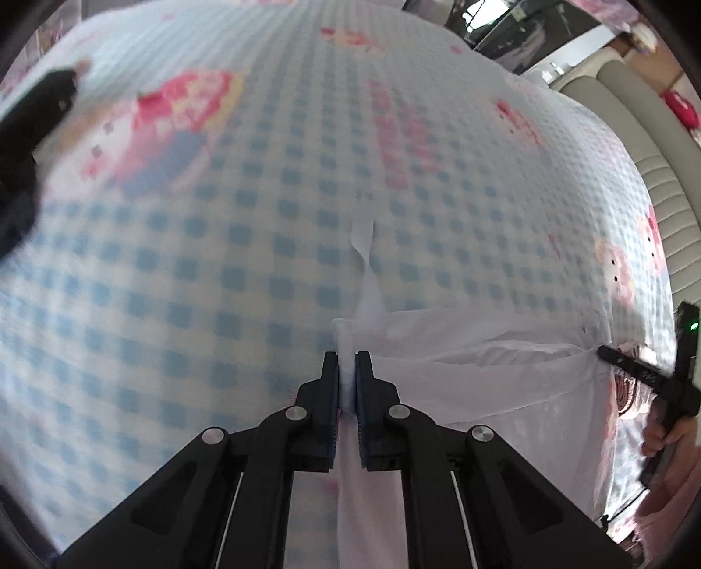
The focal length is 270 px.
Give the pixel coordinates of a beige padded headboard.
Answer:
(649, 145)

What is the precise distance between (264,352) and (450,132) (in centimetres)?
29.7

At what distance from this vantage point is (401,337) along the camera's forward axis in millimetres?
152

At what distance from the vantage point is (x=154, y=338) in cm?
11.5

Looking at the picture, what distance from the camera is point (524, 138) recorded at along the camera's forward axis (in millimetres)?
345

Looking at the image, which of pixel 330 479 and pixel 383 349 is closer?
pixel 330 479

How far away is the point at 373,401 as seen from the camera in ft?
0.270

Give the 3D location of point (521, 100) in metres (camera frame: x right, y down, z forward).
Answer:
(0.438, -0.466, 0.429)

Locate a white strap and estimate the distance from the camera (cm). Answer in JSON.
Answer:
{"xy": [367, 280], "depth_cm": 16.2}

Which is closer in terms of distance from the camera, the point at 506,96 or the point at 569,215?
the point at 569,215

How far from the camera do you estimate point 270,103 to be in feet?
0.648

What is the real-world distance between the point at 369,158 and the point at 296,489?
0.233m

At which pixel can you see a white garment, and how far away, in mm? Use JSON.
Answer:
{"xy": [473, 377], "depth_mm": 155}

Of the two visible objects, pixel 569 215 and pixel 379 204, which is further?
pixel 569 215

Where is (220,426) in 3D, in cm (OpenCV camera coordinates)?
(-6.1, 6.7, 11.1)

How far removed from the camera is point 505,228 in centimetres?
22.3

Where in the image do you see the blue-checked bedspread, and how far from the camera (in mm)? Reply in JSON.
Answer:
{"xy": [219, 263], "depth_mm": 140}

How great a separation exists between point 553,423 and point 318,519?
0.203 meters

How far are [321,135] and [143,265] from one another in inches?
6.54

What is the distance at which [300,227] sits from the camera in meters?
0.162

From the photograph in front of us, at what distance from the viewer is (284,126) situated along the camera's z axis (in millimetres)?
190
